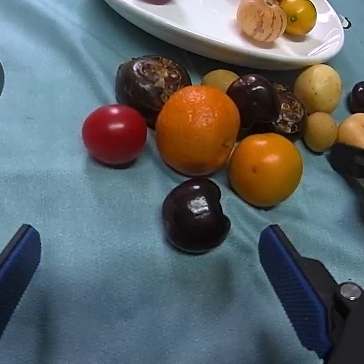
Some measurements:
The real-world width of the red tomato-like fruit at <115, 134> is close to 3.2cm.
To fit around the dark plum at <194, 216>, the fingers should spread 2.7cm.
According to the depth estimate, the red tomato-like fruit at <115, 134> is 14.5cm from the camera.
